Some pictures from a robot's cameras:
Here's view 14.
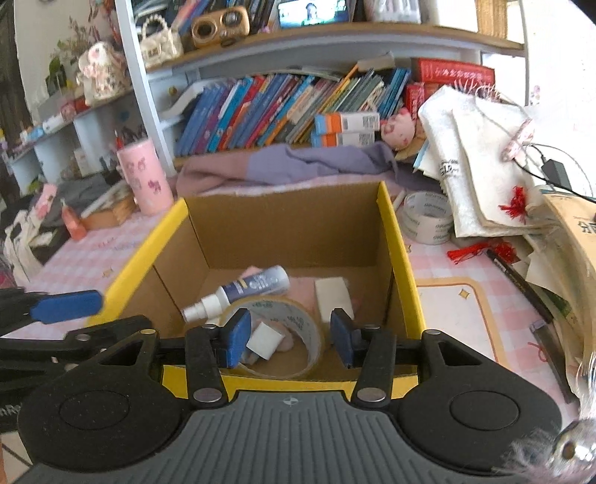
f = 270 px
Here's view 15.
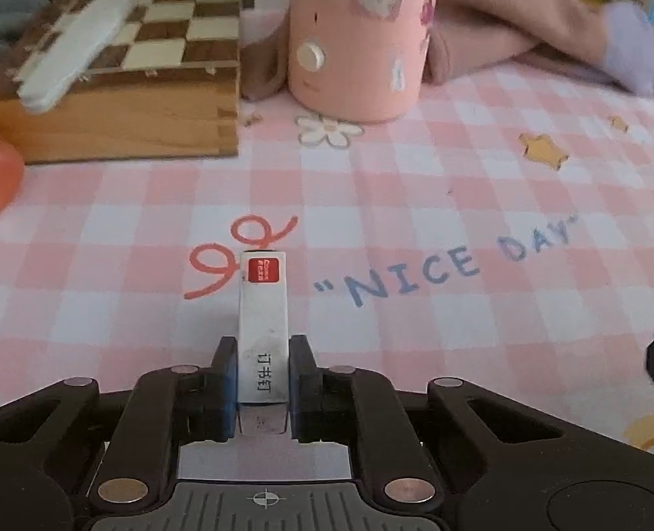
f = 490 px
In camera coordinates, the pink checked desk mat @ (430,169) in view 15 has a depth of 26.1 centimetres.
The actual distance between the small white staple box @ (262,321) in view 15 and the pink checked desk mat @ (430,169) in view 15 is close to 16.3 centimetres.
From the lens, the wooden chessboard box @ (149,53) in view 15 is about 22.8 centimetres away.
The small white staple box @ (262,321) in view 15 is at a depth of 13.1 centimetres.
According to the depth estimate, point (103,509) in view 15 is 5.4 centimetres from the camera.
